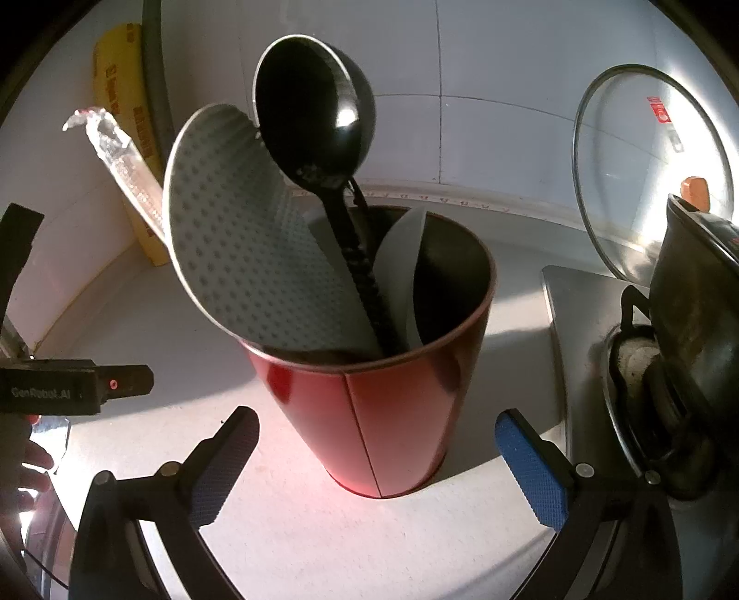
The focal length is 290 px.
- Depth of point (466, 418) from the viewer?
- Around 18.5 centimeters.
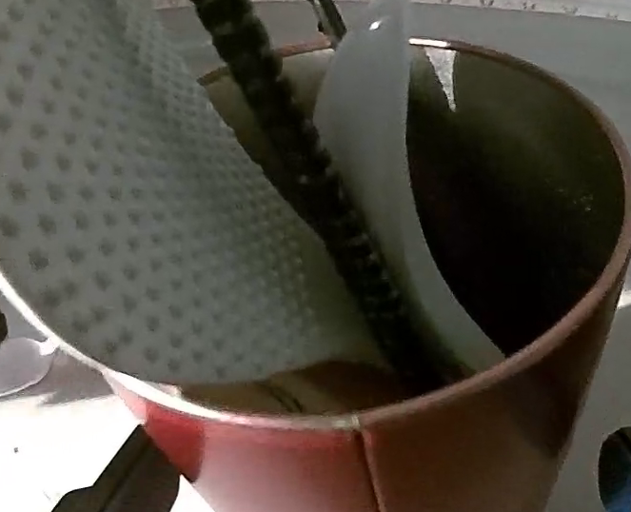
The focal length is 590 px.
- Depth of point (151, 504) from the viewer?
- Around 10.3 centimeters.
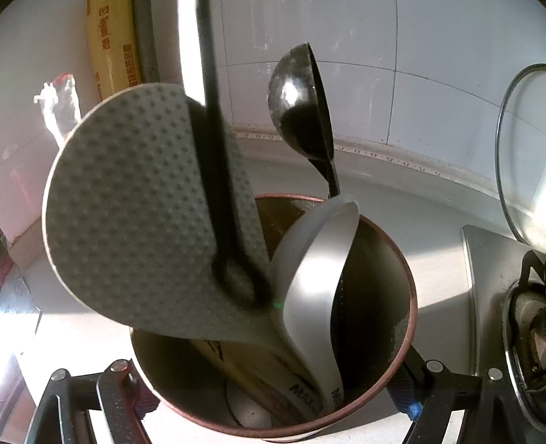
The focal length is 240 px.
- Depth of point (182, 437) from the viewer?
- Around 11.9 centimeters.
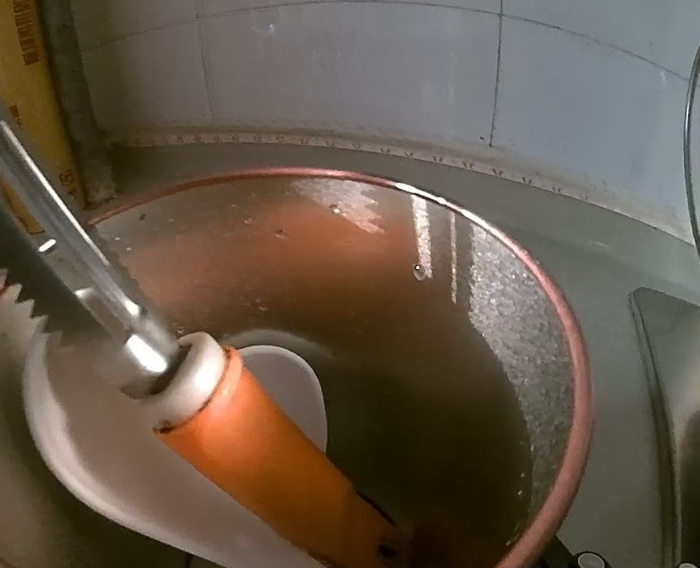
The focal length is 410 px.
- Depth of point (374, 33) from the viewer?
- Around 32.2 centimeters.
